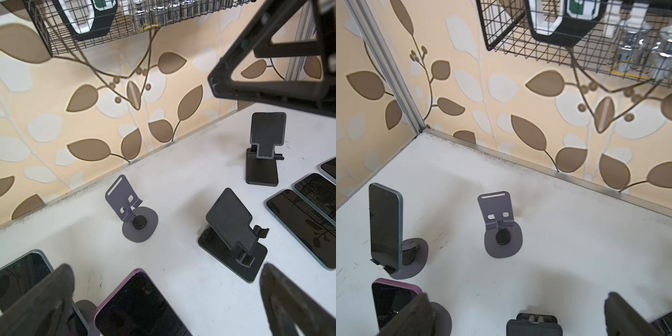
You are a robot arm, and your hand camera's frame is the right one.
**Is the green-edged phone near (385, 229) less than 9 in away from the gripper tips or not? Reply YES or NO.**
NO

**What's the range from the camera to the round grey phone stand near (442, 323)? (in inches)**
14.7 in

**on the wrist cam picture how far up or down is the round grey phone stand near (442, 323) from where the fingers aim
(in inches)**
down: 11.4 in

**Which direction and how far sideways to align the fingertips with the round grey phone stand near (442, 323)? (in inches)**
left: 5.2 in

